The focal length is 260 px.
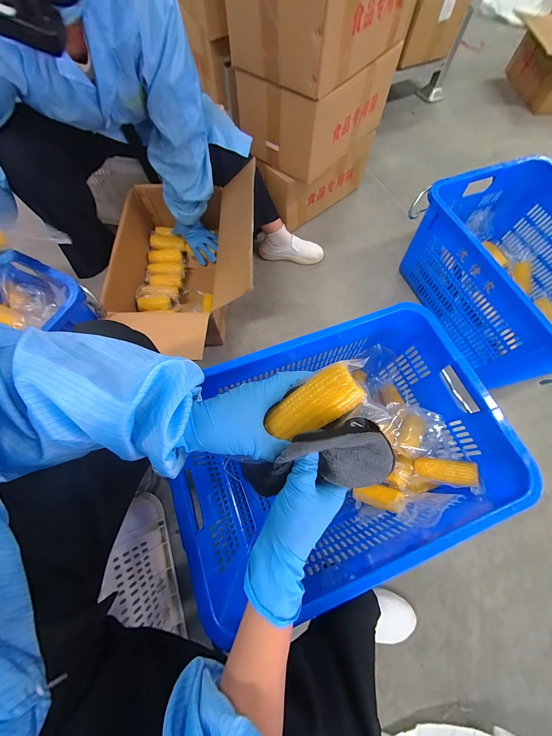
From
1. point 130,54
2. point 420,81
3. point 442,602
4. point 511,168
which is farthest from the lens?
point 420,81

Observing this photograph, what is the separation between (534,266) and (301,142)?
883 mm

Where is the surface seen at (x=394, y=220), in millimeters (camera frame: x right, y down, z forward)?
(502, -623, 1119)

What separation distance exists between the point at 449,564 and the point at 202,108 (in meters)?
1.312

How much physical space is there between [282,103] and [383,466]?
0.962 metres

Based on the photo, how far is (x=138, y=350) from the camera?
0.326 m

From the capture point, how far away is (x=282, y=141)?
32.53 inches

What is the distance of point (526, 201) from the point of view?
0.875m

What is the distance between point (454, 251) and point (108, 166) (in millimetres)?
1135

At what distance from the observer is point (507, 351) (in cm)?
71.0

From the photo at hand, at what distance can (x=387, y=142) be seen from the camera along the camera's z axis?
1326 millimetres

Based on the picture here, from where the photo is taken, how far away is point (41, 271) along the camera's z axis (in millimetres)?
599

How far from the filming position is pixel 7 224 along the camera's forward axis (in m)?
0.531

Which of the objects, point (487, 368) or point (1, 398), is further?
point (487, 368)

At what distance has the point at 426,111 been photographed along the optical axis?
1520mm

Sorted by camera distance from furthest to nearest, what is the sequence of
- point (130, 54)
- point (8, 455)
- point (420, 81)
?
point (420, 81), point (130, 54), point (8, 455)

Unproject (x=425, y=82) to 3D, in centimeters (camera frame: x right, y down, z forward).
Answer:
(84.2, -160.9, 148.9)

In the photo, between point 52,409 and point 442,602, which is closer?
point 52,409

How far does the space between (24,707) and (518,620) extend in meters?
0.953

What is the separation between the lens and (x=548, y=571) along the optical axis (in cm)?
68.2

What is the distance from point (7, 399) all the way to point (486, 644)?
1.040m

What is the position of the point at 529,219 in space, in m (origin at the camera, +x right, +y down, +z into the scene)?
(0.864, -0.507, 0.901)
